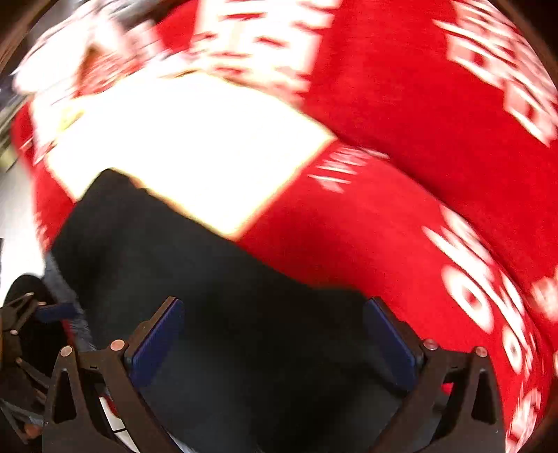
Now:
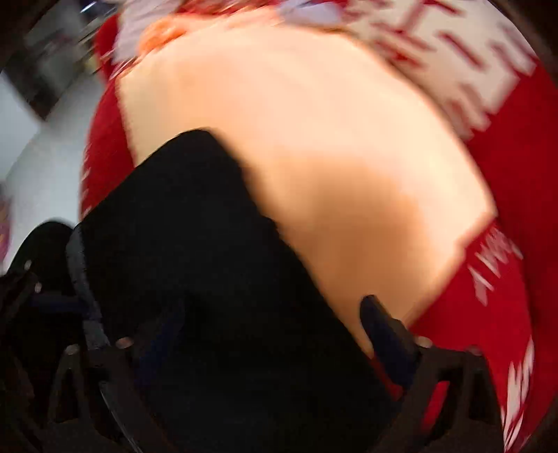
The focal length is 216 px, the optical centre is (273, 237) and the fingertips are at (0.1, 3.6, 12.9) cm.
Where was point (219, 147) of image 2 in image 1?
[122, 176]
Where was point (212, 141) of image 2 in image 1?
[115, 174]
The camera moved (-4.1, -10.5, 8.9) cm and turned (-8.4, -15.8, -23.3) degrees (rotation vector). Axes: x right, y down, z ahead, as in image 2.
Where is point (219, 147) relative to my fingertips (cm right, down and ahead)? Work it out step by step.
In image 1: (122, 176)
Lens distortion: too large to triangulate
Depth ≈ 14.2 cm
Right of the camera ≈ -3.9 cm
Down from the camera ≈ -6.5 cm
Offset = (right, down, depth) - fingertips = (-3.9, -6.5, 14.2) - (0.1, 3.6, 12.9) = (-4.0, -10.1, 1.3) cm
Between the fingers? no
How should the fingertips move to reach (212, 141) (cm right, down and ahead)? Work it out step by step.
In image 1: (115, 174)
Lens distortion: too large to triangulate
Depth ≈ 14.3 cm
Right of the camera ≈ -4.5 cm
Down from the camera ≈ -7.1 cm
Offset = (right, down, depth) - fingertips = (-4.5, -7.1, 14.3) - (0.1, 3.6, 12.9) = (-4.6, -10.7, 1.4) cm
Between the fingers? no
